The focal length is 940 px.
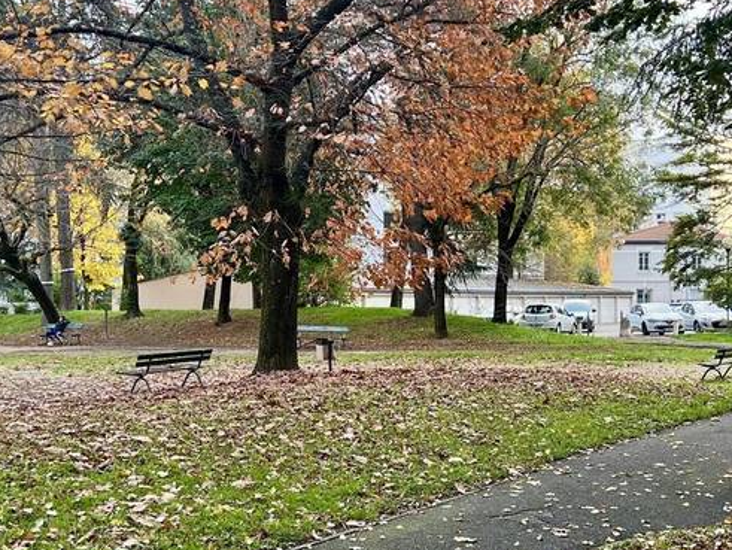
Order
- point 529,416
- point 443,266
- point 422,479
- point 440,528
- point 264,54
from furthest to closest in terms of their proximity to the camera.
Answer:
point 443,266
point 264,54
point 529,416
point 422,479
point 440,528

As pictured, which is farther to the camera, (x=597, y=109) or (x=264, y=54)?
(x=597, y=109)

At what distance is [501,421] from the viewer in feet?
39.0

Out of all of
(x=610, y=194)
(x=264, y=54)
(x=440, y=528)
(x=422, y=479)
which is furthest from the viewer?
(x=610, y=194)

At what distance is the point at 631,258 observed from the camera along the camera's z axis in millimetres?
68034

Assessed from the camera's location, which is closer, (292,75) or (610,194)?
(292,75)

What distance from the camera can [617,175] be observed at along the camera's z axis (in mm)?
32064

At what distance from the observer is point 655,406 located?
541 inches

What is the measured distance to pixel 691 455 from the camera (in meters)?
10.3

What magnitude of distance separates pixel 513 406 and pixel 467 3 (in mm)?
6540

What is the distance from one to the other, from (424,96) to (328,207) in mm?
8457

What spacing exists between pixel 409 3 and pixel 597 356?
43.9 ft

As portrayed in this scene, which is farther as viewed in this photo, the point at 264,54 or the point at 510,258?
the point at 510,258

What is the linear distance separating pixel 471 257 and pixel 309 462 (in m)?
25.9

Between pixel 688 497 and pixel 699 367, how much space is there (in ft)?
45.6

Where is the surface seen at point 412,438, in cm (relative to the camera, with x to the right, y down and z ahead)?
(52, 183, 1046)

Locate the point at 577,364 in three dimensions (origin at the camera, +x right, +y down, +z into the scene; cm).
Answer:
(494, 208, 2164)

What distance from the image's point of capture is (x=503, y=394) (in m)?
14.4

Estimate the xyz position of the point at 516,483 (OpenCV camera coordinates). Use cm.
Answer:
(145, 200, 892)

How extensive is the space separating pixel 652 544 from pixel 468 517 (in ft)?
5.12

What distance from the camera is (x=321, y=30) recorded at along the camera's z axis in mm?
14749

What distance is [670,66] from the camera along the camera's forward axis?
8371 millimetres

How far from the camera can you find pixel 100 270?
120 feet
